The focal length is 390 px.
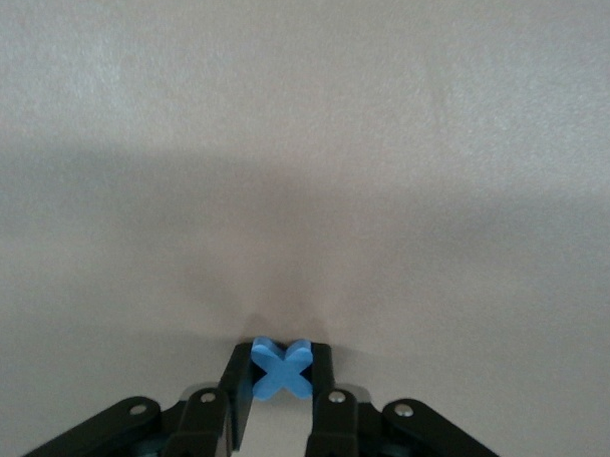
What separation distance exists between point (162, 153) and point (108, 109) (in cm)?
2.4

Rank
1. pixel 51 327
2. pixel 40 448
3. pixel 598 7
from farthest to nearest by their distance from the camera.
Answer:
1. pixel 51 327
2. pixel 598 7
3. pixel 40 448

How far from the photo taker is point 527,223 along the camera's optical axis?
14.4 centimetres

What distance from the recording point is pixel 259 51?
0.14m

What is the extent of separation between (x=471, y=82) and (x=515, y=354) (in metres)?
0.11

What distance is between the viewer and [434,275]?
5.84 inches

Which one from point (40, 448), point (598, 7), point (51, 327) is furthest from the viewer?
point (51, 327)

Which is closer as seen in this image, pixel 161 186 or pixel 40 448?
pixel 40 448

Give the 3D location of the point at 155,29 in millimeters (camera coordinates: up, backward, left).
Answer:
(69, -134, 52)

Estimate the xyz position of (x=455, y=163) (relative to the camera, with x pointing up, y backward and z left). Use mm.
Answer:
(23, -141, -55)

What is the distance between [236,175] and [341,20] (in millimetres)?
65

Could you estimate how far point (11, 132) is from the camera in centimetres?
14.1

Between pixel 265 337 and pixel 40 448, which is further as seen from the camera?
pixel 265 337

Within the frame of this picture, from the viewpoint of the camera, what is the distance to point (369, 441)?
0.11 metres

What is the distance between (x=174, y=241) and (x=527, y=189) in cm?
13.3

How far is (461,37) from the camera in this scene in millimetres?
133

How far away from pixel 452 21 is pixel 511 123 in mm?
41

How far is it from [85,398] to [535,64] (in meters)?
0.22

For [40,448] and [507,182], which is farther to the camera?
[507,182]

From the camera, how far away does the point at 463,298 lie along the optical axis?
150 mm

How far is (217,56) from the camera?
0.444 ft

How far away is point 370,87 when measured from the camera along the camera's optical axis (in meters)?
0.14

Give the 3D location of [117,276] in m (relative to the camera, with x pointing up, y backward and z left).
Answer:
(-0.019, -0.151, 0.073)
